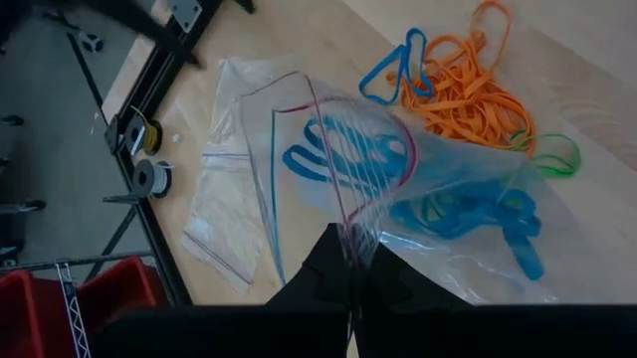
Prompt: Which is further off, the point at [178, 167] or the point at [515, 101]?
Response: the point at [178, 167]

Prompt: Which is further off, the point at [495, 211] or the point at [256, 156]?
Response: the point at [256, 156]

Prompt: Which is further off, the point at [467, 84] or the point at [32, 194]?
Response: the point at [32, 194]

